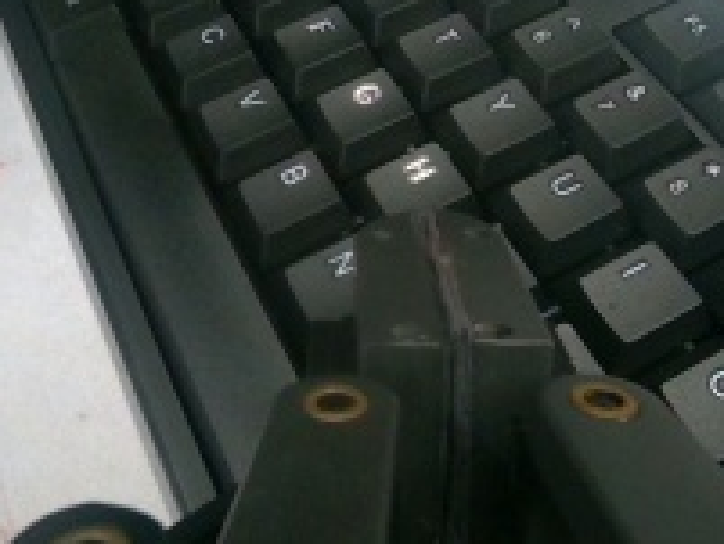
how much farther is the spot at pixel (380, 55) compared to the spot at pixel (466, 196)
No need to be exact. That's about 2 centimeters.
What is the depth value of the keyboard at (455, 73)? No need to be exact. Looks like 14 centimeters.
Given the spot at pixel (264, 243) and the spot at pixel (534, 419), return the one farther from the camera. The spot at pixel (264, 243), I'd say.
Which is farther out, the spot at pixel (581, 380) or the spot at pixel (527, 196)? Farther: the spot at pixel (527, 196)
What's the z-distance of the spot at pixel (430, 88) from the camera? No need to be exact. Its depth is about 14 centimeters.
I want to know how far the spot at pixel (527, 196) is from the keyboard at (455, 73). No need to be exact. Roughly 3 centimeters in a straight line.
